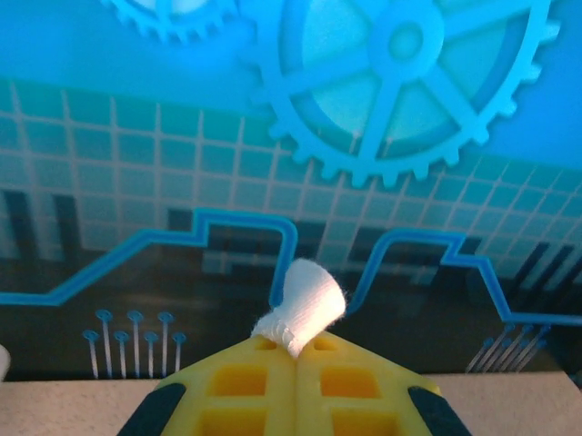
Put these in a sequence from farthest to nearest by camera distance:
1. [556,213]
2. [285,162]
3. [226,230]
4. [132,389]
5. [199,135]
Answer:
[132,389]
[556,213]
[226,230]
[285,162]
[199,135]

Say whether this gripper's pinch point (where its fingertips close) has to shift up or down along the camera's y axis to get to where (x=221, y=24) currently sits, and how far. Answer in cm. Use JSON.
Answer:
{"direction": "up", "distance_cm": 18.9}

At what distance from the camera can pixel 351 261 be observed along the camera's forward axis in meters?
0.444

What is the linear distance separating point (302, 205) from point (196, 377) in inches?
12.83

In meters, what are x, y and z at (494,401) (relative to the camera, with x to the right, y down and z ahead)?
(0.346, 0.314, 0.595)

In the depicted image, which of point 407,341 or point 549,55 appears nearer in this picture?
point 549,55

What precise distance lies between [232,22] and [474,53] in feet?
0.718

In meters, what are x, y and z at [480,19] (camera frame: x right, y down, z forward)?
(0.166, -0.173, 0.306)

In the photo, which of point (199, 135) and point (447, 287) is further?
point (447, 287)

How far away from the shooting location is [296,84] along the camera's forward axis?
0.316m

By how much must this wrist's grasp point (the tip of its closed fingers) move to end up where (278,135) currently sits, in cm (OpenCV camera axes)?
(-1.3, -11.3, 24.7)

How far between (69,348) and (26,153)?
275mm

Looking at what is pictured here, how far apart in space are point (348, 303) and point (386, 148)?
0.227 m

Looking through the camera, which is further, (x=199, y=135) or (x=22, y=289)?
(x=22, y=289)

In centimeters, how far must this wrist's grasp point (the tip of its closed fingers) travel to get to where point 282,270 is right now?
34.4

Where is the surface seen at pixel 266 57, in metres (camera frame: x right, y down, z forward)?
(-0.020, -0.136, 0.299)

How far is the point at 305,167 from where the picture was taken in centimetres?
36.3

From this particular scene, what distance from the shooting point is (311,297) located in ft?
0.273

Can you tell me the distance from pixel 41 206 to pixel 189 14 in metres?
0.233

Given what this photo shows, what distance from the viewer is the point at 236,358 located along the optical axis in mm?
73

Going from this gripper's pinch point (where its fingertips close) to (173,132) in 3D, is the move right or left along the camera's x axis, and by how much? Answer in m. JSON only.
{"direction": "left", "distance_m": 0.109}

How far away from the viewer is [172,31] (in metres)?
0.278

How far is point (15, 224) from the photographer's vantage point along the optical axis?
1.155 feet

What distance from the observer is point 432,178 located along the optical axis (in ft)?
1.286

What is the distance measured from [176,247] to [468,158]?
33.6 cm

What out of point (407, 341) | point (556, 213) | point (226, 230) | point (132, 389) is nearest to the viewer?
point (226, 230)

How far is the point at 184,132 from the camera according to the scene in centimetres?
32.5
